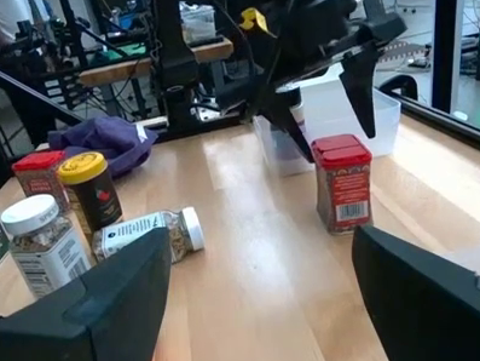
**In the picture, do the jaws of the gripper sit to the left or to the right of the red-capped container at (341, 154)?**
left

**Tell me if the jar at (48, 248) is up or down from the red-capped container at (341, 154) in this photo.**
down

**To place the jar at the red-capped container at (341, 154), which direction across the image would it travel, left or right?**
right

